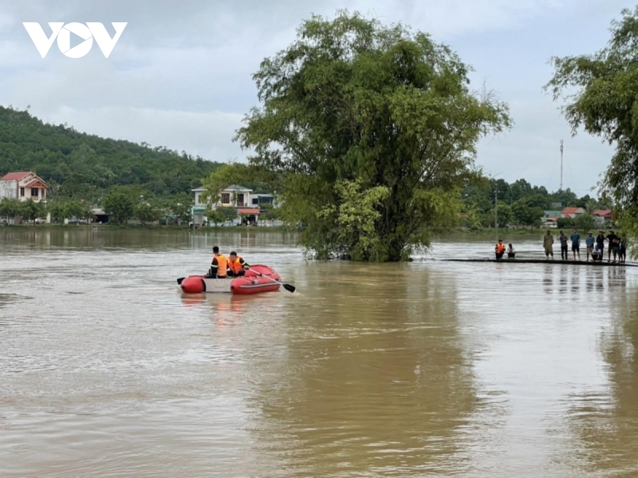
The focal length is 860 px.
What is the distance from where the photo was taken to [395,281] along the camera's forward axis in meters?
28.2

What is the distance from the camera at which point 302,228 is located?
145ft

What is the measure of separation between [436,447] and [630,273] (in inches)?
992

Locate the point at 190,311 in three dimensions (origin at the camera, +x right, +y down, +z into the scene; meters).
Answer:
(-2.79, 1.58, 18.78)

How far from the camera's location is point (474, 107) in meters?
36.9

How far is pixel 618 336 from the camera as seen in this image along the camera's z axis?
15117 mm

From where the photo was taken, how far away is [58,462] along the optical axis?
7.43 metres

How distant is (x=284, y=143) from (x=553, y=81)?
1365cm

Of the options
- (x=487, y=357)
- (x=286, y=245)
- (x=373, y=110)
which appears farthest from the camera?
(x=286, y=245)

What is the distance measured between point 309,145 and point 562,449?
1246 inches

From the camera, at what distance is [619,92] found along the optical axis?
2680 centimetres

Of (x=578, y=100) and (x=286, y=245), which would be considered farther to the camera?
(x=286, y=245)

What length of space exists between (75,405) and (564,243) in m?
30.6

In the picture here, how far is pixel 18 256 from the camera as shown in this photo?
141 feet

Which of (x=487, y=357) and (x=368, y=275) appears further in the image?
(x=368, y=275)

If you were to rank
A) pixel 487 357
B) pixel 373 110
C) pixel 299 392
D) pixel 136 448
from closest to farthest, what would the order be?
pixel 136 448
pixel 299 392
pixel 487 357
pixel 373 110

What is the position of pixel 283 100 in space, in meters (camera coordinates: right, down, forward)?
(-1.63, -6.32, 39.34)

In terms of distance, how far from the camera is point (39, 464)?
7367 millimetres

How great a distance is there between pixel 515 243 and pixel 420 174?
36.4 meters

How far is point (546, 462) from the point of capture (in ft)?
24.5

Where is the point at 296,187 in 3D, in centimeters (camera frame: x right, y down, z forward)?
(-99, -229, 3878)

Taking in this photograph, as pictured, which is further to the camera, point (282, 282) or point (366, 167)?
point (366, 167)

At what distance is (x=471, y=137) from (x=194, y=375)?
1104 inches
